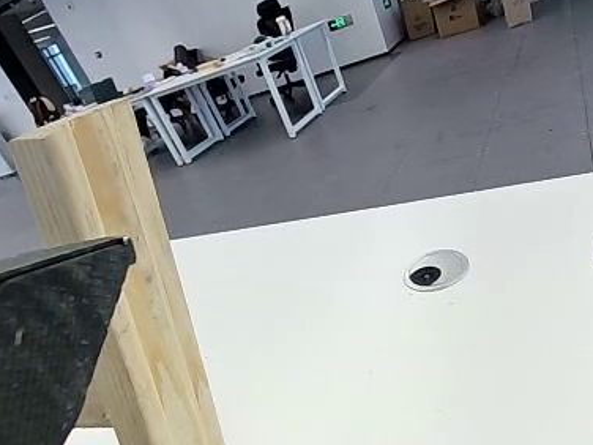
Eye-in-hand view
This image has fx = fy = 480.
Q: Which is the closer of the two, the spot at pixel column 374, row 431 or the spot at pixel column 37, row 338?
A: The spot at pixel column 37, row 338 is nearer the lens.
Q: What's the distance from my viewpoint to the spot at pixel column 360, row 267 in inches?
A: Its depth is about 17.9 in.
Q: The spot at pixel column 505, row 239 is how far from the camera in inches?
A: The camera is 15.3 in from the spot at pixel column 505, row 239.
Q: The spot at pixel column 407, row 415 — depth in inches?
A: Close to 11.3 in.
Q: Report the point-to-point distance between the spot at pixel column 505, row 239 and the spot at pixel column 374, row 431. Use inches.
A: About 7.8 in, straight-line.
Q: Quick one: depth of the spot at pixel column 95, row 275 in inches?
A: 3.6 in from the camera.
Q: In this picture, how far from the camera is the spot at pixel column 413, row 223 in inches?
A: Estimated at 18.9 in.
